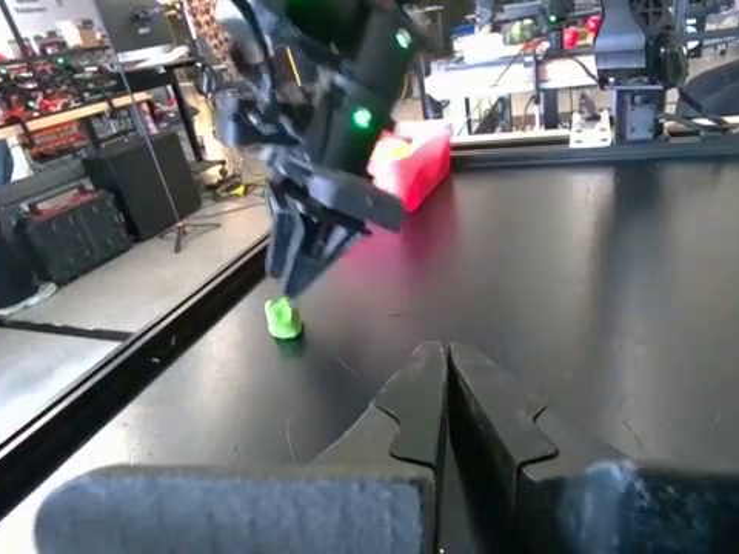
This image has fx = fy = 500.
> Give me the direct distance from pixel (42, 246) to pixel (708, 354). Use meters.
3.15
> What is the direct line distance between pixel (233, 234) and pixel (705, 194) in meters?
2.87
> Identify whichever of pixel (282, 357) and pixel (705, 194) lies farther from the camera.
pixel (705, 194)
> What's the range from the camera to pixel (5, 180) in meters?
3.06
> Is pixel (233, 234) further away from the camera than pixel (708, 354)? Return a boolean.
True
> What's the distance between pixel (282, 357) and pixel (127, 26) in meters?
3.92
